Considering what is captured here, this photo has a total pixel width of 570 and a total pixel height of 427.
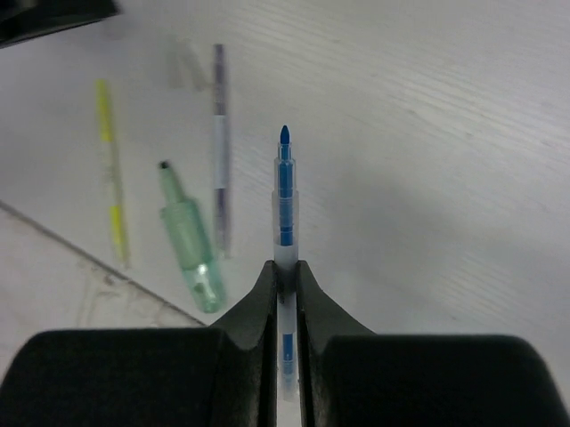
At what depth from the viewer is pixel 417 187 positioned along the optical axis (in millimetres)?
208

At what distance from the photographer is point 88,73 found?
25.5 cm

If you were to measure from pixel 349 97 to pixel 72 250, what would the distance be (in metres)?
0.250

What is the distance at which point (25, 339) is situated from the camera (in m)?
0.318

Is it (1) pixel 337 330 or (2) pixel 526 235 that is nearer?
(1) pixel 337 330

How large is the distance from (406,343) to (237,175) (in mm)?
213

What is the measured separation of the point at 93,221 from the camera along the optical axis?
0.911ft

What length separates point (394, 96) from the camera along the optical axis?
7.98 inches

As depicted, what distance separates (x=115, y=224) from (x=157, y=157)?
0.065 metres

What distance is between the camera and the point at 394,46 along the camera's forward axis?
19.8 centimetres

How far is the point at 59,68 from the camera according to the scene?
0.261 meters

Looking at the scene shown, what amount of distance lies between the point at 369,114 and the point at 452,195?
0.068 meters

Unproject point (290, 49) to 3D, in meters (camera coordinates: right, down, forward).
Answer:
(-0.001, -0.104, 0.213)

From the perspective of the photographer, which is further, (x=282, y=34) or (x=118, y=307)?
(x=118, y=307)

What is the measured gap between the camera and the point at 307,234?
0.761 ft

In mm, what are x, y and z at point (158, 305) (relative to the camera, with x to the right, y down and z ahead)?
(-105, 68, 273)

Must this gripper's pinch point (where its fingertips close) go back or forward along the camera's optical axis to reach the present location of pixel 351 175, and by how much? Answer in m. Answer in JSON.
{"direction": "forward", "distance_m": 0.068}

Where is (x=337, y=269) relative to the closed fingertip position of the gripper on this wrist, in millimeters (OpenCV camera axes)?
(31, 15, 81)

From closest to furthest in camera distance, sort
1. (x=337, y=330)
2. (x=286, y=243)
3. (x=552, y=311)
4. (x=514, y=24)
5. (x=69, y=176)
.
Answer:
(x=337, y=330), (x=286, y=243), (x=514, y=24), (x=552, y=311), (x=69, y=176)

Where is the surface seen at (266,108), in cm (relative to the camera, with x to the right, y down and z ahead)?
(-1.6, -7.1, 22.4)

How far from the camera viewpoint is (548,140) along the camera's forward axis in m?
0.186

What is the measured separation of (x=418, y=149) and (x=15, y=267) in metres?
0.344

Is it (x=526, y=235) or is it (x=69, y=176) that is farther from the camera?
(x=69, y=176)

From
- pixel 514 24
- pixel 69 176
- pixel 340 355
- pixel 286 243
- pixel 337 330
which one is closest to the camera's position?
pixel 340 355

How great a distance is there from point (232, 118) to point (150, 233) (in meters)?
0.108

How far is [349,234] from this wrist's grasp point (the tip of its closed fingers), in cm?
8.5

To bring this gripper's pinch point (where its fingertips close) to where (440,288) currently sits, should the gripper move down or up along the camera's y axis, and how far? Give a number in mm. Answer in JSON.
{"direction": "down", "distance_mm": 25}
